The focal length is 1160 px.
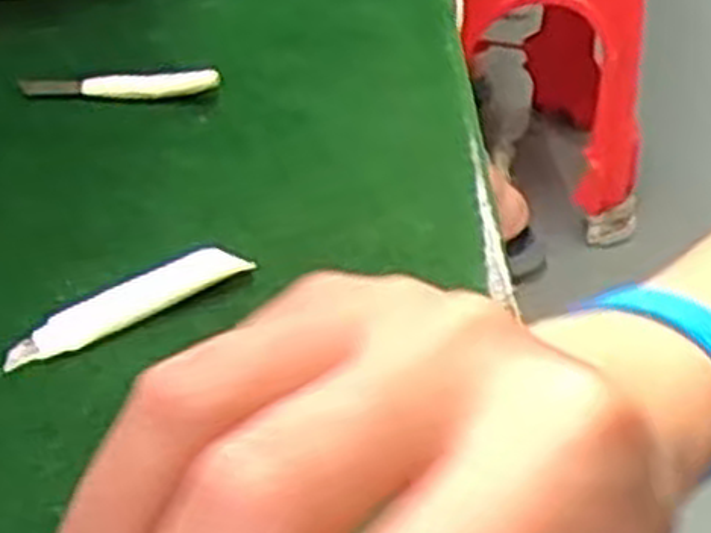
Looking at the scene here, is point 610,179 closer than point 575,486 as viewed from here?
No

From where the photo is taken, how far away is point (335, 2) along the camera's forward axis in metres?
0.61

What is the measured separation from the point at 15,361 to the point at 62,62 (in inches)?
7.31

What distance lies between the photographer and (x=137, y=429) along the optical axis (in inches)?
6.65

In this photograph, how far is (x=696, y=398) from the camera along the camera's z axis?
0.878 feet

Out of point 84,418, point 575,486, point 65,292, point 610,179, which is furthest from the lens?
point 610,179

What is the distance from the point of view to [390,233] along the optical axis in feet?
1.52

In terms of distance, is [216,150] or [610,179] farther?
[610,179]

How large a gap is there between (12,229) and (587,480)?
33.4cm

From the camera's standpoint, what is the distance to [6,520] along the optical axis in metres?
0.34

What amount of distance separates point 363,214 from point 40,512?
0.18 metres

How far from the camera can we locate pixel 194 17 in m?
0.59

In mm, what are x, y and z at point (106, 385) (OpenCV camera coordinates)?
(-83, 40, 388)

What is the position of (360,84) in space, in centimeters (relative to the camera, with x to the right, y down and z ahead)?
(0.2, -8.4, 54.2)

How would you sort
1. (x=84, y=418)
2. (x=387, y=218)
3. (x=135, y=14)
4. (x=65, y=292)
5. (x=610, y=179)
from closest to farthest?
(x=84, y=418), (x=65, y=292), (x=387, y=218), (x=135, y=14), (x=610, y=179)

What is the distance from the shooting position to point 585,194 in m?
1.65

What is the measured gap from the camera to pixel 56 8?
1.887 ft

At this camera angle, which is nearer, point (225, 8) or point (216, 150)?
point (216, 150)

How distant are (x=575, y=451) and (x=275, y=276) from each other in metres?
0.27

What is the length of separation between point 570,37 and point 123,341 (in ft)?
4.46

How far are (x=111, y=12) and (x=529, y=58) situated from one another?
135.3 centimetres

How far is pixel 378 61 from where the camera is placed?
0.56 metres

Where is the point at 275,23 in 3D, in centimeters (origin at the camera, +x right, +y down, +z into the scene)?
(-3.9, -11.9, 58.1)
